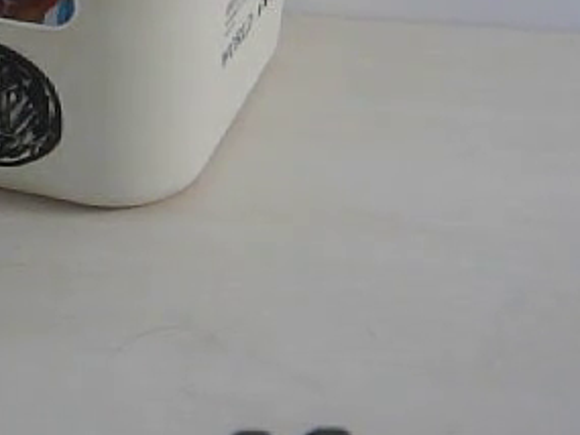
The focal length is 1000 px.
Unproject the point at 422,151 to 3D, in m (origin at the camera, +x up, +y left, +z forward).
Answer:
(0.035, -0.070, 0.531)

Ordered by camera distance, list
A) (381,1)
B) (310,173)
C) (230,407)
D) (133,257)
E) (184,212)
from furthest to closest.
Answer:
1. (381,1)
2. (310,173)
3. (184,212)
4. (133,257)
5. (230,407)

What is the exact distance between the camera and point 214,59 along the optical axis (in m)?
0.455

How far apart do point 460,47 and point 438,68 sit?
3.7 centimetres

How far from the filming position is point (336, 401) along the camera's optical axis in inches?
14.69

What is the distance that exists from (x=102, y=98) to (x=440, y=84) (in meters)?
0.244

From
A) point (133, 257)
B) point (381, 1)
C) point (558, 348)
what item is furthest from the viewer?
point (381, 1)

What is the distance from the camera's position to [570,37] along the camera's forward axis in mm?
666

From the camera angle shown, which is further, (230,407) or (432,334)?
(432,334)

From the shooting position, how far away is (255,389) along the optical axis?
0.375 meters

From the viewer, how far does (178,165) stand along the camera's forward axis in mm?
462

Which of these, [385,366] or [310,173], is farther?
[310,173]

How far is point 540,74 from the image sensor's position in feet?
2.024

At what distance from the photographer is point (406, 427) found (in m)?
0.365

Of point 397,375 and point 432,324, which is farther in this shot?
point 432,324

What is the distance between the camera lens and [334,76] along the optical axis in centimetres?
59.5

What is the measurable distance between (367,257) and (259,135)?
11.5cm

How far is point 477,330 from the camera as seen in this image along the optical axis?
1.354 feet

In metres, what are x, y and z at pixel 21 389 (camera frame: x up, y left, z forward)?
(-0.063, 0.098, 0.368)

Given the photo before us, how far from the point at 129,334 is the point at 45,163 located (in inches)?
3.89

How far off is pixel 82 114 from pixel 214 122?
0.076 metres

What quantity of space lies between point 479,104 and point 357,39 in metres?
0.102

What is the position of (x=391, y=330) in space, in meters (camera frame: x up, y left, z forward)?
(-0.046, -0.042, 0.409)
